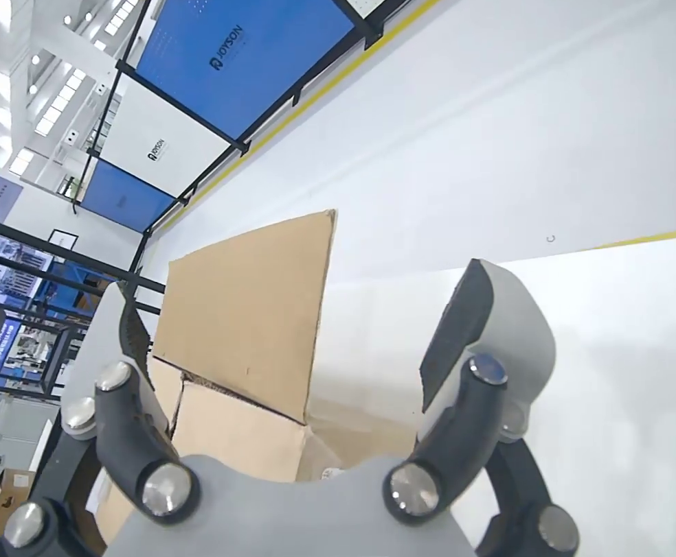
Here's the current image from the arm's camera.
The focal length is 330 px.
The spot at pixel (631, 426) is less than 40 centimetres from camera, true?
Yes.
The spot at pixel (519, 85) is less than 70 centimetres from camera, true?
No.
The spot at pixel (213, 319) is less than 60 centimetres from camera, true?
Yes.
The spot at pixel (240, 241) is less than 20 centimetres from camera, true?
No.
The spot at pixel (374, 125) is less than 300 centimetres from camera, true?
Yes.
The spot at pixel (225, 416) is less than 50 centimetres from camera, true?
Yes.
